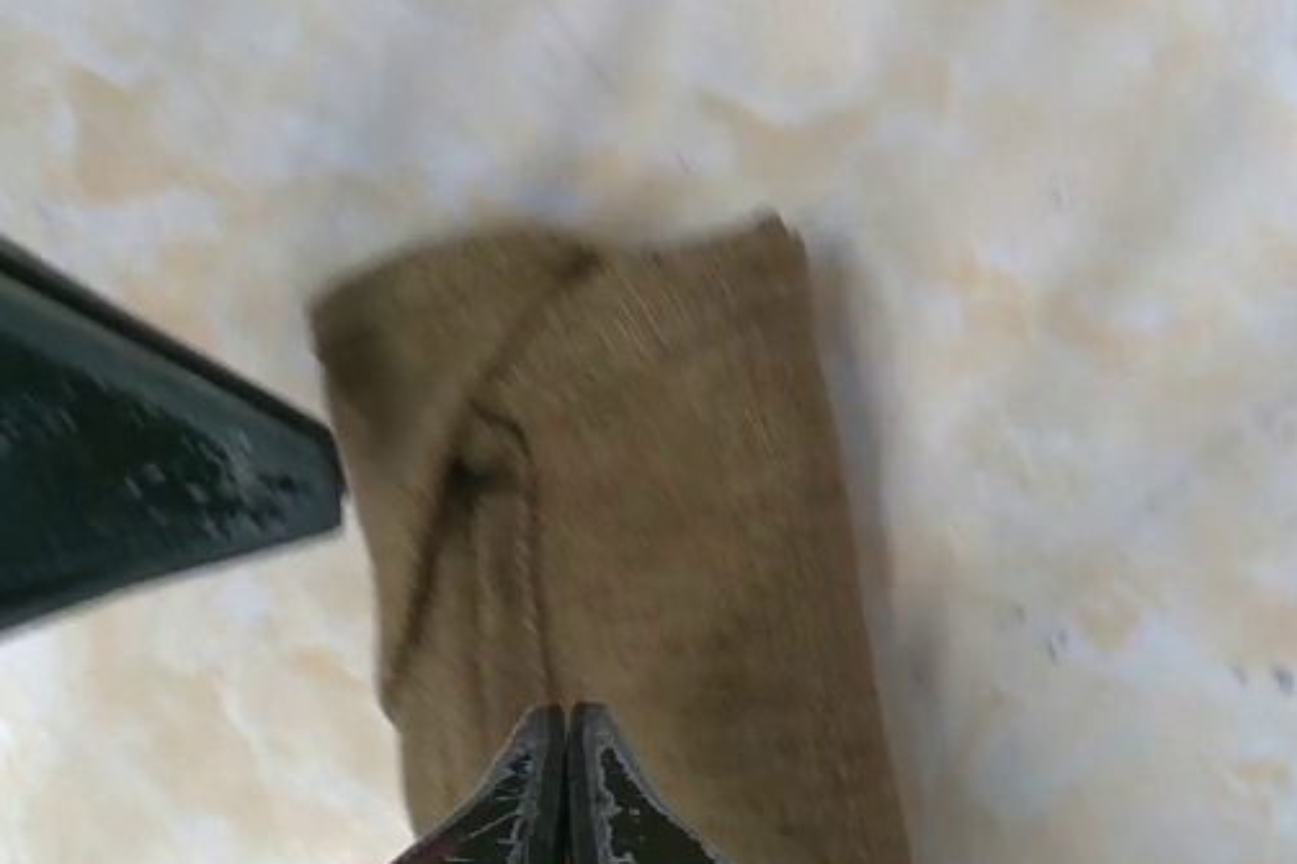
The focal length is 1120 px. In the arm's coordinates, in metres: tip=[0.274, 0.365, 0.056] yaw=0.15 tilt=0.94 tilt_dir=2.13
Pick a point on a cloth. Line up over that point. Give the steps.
Cloth: at (571, 380)
Where the gripper would land: (663, 700)
Offset right in the image ≈ -0.014 m
Offset up in the image ≈ 0.050 m
Image right, in the arm's axes = (cos(yaw), sin(yaw)) = (cos(0.15), sin(0.15)) = (0.989, 0.149)
Image up, in the arm's axes = (-sin(yaw), cos(yaw)) = (-0.149, 0.989)
Move = offset right × image right + offset up × image up = -0.014 × (0.989, 0.149) + 0.050 × (-0.149, 0.989) = (-0.021, 0.047) m
Target = tip + move = (0.274, 0.365) + (-0.021, 0.047) = (0.253, 0.412) m
Distance to move = √((-0.021)² + 0.047²) = 0.051 m
Lined up to begin with (within 0.02 m)? 0.051 ≥ 0.02, so no
